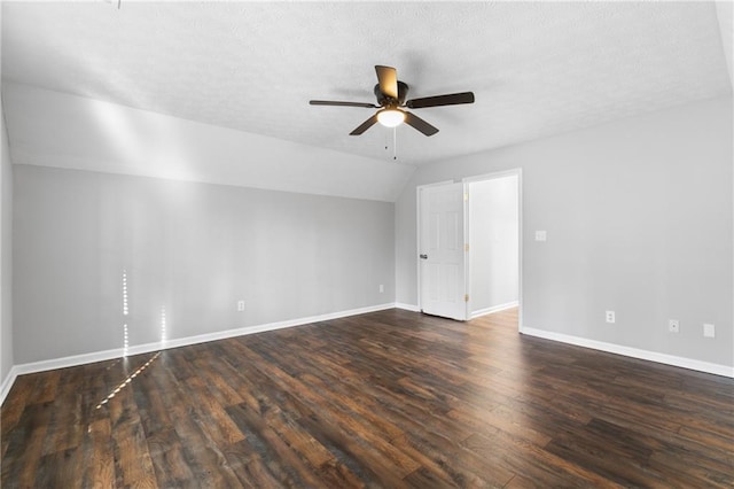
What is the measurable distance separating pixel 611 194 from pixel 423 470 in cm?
348

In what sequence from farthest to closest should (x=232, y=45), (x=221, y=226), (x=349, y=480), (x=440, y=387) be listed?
(x=221, y=226) → (x=440, y=387) → (x=232, y=45) → (x=349, y=480)

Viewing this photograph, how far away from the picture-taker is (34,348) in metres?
3.12

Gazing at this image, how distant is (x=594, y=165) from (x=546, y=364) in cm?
226

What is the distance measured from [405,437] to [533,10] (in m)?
2.62

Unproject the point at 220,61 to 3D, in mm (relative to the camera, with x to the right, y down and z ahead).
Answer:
(-1042, -1303, 2332)

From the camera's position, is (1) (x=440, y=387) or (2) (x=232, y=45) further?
(1) (x=440, y=387)

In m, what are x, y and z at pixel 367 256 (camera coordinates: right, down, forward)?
(0.01, 0.21, 5.76)

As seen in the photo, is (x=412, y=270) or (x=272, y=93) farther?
(x=412, y=270)

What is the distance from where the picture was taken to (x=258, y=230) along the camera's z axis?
455 cm

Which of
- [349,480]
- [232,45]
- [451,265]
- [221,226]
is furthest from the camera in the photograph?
[451,265]

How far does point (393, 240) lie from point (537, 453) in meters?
4.52

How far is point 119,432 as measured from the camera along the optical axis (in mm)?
2109

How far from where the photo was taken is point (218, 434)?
2072mm

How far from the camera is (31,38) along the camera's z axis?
6.71 ft

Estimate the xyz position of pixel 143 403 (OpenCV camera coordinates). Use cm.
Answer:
(-170, 121, 249)

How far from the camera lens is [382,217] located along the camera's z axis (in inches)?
236

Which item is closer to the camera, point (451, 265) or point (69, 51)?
point (69, 51)

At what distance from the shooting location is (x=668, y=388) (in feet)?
8.79

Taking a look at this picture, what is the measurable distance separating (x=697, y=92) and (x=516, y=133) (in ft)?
4.98

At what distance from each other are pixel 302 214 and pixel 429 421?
3.53m

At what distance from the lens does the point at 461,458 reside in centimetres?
183

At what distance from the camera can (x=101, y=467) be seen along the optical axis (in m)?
1.78
